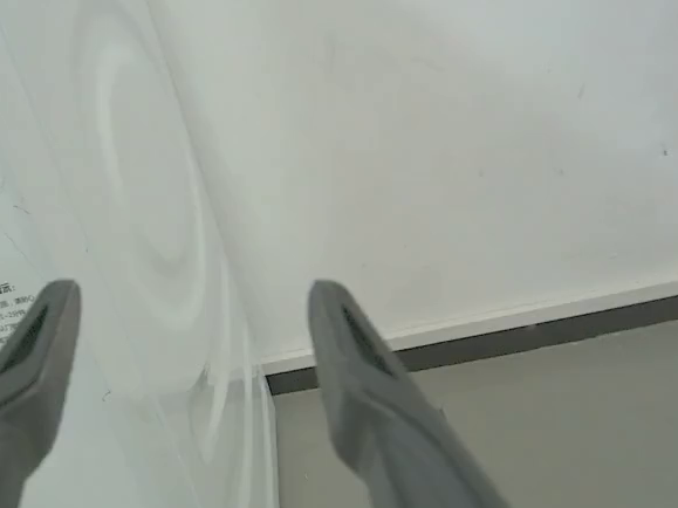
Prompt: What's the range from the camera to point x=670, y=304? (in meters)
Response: 0.917

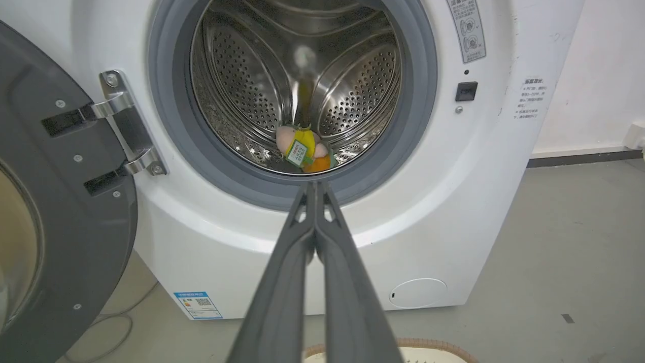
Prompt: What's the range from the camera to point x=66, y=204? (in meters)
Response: 0.260

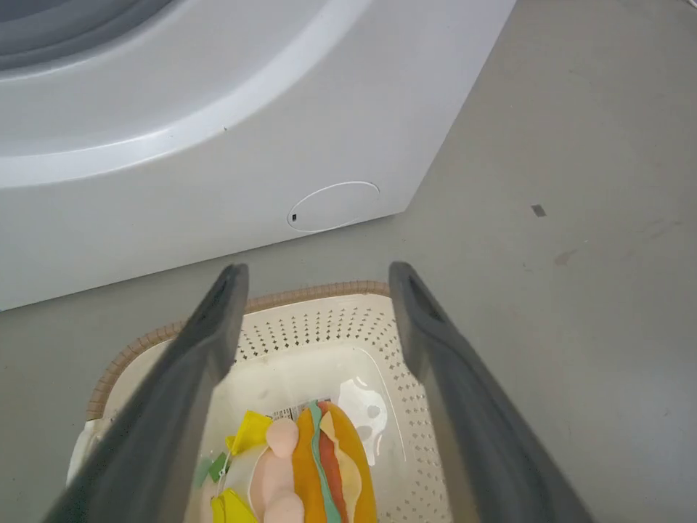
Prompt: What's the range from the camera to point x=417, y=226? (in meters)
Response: 0.533

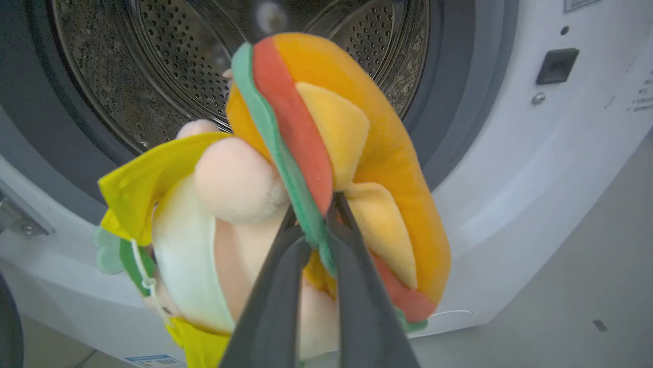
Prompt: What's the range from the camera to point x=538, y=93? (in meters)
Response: 0.166

